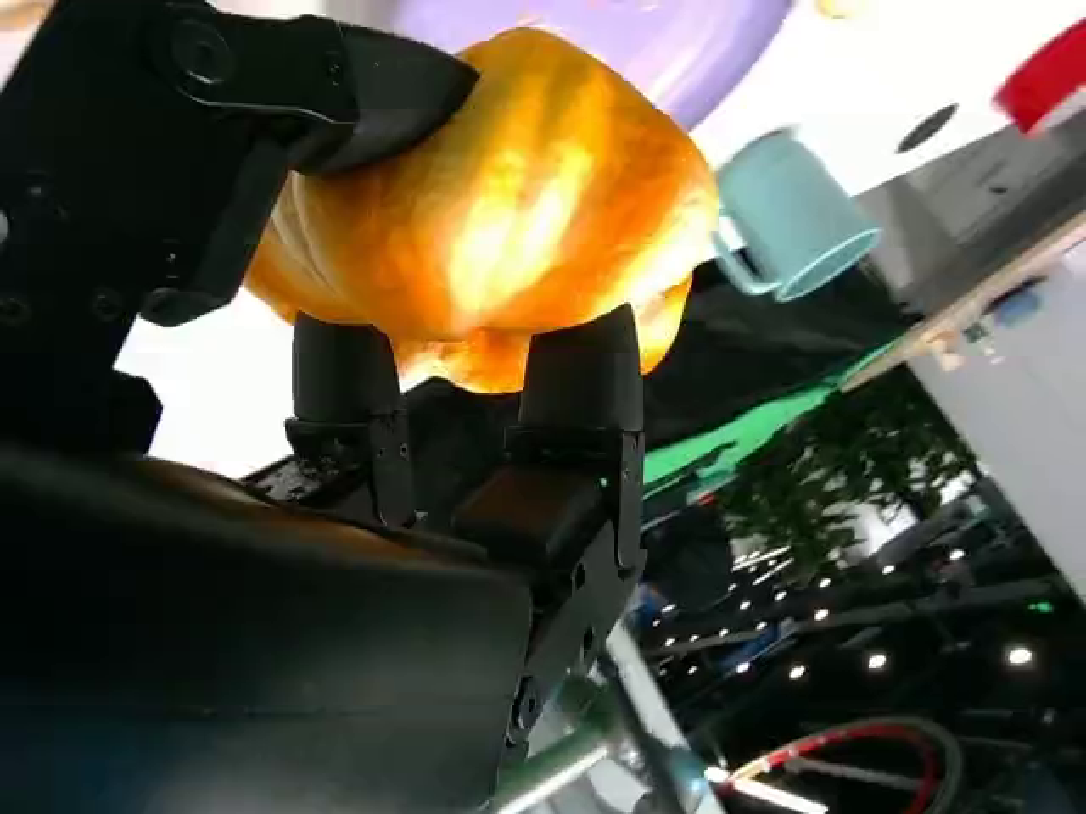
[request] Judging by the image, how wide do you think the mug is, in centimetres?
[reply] 9
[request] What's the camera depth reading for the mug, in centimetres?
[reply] 43
